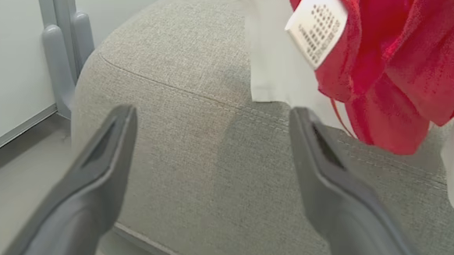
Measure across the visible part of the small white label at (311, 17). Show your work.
Actual size ≈ 2.1 cm
Edge pixels: (295, 9), (341, 32)
Size in pixels = √((341 - 295)² + (32 - 9)²) = 51 px
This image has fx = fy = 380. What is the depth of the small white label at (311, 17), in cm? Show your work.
Depth = focal length × actual size / size in pixels = 380 × 2.1 / 51 = 15.6 cm
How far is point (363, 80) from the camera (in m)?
0.187
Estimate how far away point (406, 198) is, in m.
0.301
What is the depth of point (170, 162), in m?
0.380
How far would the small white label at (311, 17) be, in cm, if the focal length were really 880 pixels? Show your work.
Depth = focal length × actual size / size in pixels = 880 × 2.1 / 51 = 36.2 cm
